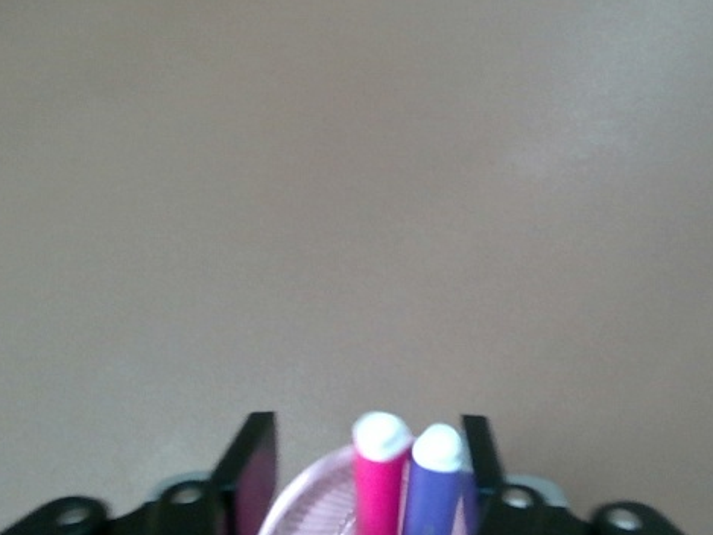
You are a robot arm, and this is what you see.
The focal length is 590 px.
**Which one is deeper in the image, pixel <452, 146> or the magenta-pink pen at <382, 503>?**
pixel <452, 146>

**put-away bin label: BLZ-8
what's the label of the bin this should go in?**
BLZ-8

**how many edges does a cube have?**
12 edges

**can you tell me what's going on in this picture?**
two black gripper jaws are on either side of a pink marker-like object and a blue-purple one, both with white ends, next to a pale pinkish round-edged item against a plain beige-grey surface.

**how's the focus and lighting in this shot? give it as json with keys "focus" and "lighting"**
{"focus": "soft and a bit blurry", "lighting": "dim and fairly even, with a faint sheen at the upper right"}

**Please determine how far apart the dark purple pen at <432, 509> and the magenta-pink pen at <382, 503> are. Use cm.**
around 1.5 cm

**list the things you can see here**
black gripper jaws, pink and blue-purple marker-like objects, pale round-edged item, plain beige-grey surface

